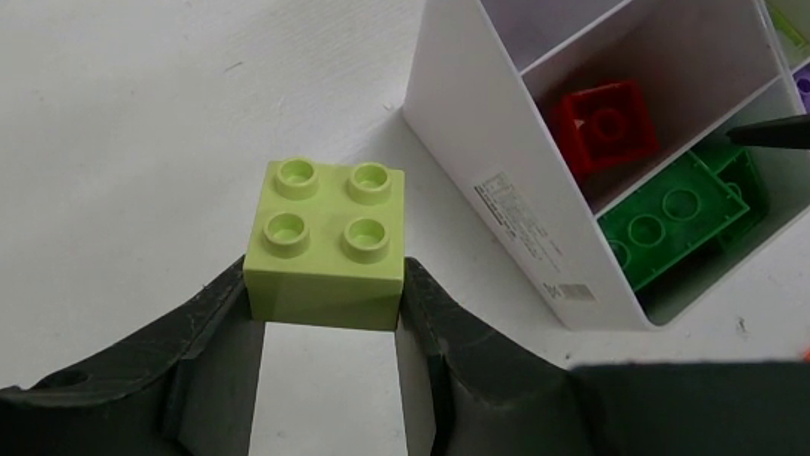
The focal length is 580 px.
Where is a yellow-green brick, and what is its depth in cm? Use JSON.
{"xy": [323, 264], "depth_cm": 11.6}
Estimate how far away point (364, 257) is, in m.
0.115
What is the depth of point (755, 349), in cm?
27.5
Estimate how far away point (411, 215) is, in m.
0.283
